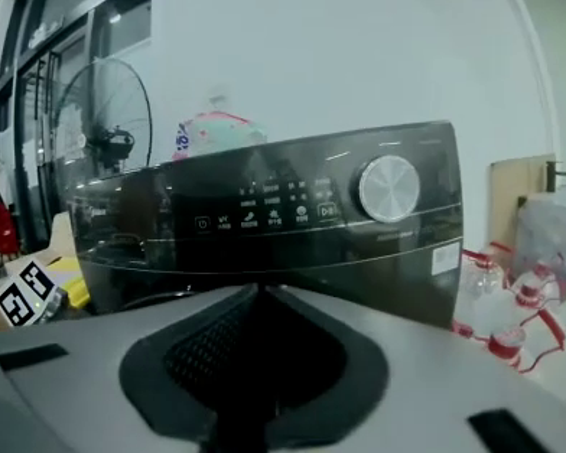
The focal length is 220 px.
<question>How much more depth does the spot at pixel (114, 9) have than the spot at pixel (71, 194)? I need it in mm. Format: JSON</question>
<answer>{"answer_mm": 723}</answer>
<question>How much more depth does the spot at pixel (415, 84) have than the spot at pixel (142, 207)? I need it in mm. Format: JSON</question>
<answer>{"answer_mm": 560}</answer>
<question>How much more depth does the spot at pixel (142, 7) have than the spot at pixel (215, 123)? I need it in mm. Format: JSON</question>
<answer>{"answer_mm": 686}</answer>
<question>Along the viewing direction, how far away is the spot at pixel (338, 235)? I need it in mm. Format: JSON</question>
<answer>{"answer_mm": 227}</answer>
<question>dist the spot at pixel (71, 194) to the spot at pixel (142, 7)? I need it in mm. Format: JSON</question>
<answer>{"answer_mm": 2104}</answer>
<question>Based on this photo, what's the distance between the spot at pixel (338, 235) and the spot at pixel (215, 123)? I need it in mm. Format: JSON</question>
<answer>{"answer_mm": 296}</answer>
